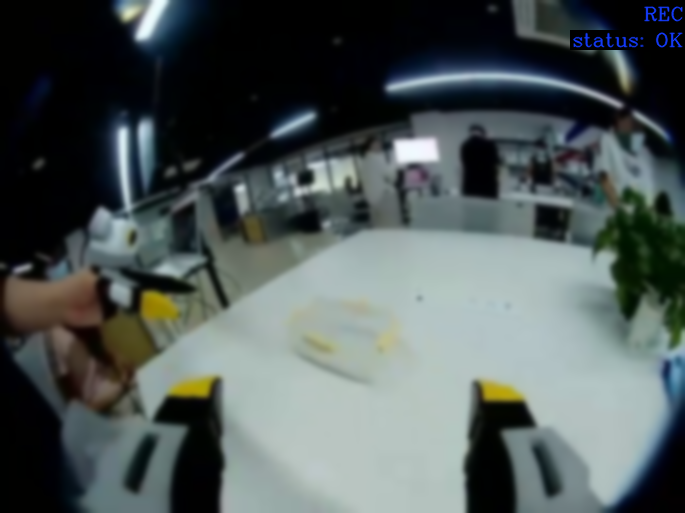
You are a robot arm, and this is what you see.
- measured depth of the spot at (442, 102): 3411 millimeters.
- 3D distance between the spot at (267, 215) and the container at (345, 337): 4953 millimeters.
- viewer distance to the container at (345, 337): 429 millimeters.
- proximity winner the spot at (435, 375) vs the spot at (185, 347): The spot at (435, 375).
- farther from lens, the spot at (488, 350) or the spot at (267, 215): The spot at (267, 215).
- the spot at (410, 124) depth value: 4294 millimeters.
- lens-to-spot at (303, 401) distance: 299 millimeters.
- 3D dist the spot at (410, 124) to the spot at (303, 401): 5704 millimeters.
